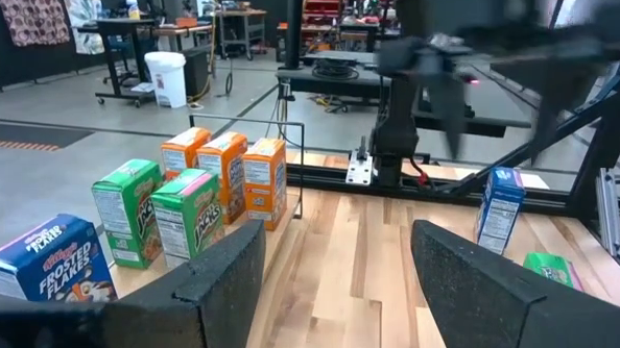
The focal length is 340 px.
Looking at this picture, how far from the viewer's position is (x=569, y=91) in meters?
0.219

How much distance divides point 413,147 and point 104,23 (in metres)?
4.289

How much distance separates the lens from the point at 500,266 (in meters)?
0.073

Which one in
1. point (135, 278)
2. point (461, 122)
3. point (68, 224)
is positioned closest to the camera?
point (461, 122)

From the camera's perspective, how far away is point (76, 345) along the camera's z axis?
0.036m

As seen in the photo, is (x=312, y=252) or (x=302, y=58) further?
(x=302, y=58)

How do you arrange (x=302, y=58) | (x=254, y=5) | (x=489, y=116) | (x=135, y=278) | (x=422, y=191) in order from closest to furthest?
1. (x=135, y=278)
2. (x=422, y=191)
3. (x=489, y=116)
4. (x=302, y=58)
5. (x=254, y=5)

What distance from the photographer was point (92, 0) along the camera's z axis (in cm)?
507.4

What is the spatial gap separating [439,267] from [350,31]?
4586 mm

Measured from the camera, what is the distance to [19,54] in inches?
178.52

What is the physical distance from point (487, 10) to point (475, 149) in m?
3.242

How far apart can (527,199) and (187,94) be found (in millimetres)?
4326

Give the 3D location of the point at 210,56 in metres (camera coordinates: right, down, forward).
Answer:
(-1.512, -1.776, 5.095)

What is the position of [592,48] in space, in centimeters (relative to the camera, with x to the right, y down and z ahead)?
(17.1, -7.6, 20.4)

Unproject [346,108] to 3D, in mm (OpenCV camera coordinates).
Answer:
(440, -804, 4177)

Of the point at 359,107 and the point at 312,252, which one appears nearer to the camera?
the point at 312,252

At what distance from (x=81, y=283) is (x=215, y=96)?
4504 mm

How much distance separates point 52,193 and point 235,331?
9.409ft

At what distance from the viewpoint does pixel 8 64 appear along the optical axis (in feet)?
14.608

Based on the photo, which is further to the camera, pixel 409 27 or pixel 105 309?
pixel 409 27

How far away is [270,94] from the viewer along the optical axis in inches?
182.40

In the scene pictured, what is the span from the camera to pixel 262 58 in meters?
6.361

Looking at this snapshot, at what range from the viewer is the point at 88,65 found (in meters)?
5.489
